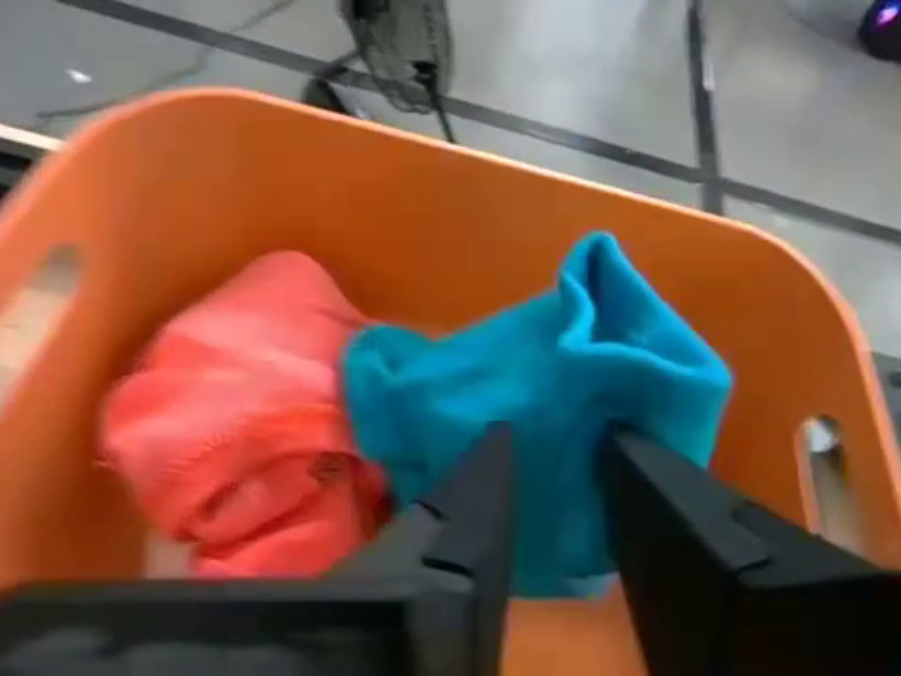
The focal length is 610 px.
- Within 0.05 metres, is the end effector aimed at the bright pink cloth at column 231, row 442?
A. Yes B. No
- B. No
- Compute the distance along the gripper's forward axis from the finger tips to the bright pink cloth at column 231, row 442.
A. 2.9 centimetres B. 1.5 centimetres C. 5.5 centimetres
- A. 2.9 centimetres
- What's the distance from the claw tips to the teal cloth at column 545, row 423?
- 0.9 centimetres
